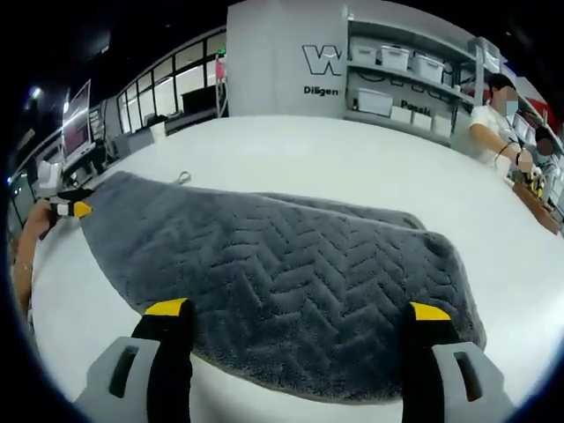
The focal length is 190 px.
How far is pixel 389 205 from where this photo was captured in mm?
216

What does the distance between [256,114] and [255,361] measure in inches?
110.82

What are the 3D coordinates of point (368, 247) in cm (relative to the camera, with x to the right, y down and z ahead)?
(6.8, 2.4, 15.2)

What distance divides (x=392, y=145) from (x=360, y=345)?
54.2cm

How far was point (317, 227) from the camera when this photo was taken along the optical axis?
17.4 cm

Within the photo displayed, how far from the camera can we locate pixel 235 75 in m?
1.972

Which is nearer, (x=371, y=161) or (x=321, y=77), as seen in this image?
(x=371, y=161)

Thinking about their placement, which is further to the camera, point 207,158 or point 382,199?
point 207,158

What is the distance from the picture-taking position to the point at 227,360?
80mm

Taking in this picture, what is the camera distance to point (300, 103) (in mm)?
2188

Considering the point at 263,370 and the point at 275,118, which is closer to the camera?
the point at 263,370

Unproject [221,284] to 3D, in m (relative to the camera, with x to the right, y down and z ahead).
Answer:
(-0.050, 0.047, 0.123)

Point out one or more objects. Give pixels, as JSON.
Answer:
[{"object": "shelving", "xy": [413, 79]}]

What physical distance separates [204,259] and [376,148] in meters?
0.454

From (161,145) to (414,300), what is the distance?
817 mm

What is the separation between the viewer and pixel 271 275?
0.132 m

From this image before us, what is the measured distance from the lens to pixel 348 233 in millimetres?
167

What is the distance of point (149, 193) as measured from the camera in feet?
0.789
